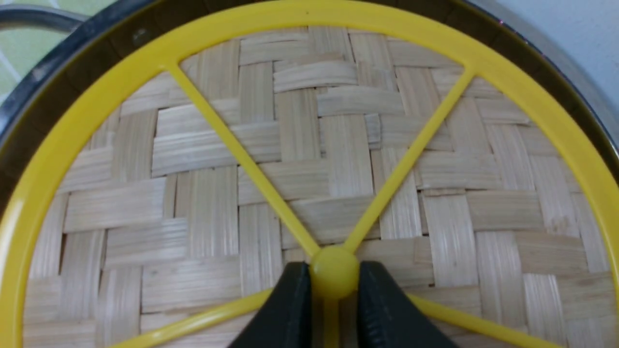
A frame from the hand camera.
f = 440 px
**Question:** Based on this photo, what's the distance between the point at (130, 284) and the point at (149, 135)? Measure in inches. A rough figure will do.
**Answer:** around 2 in

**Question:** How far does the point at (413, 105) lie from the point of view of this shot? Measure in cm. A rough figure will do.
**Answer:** around 15 cm

